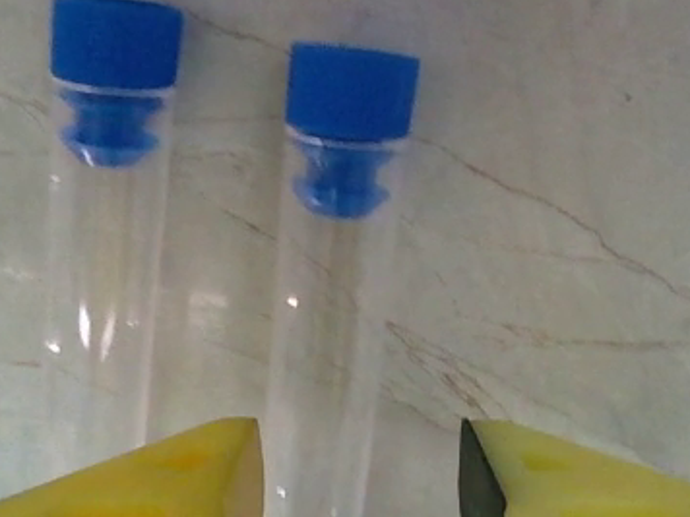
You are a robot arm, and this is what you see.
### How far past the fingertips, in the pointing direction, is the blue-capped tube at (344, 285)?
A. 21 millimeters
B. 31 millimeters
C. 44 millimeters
A.

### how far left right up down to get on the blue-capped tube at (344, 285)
2 millimeters left, then 11 millimeters up.

